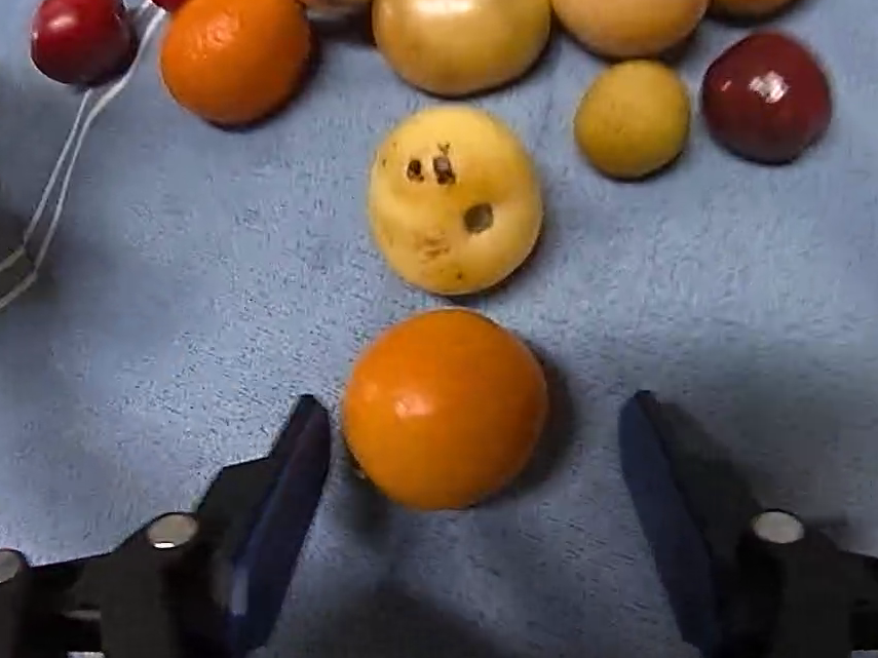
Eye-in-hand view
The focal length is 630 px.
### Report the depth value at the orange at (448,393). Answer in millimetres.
It's 103mm away.

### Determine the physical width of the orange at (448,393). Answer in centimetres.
3.7cm wide.

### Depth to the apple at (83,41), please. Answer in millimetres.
That's 177mm.

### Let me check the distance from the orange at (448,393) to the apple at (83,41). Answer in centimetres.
Roughly 17.7cm in a straight line.

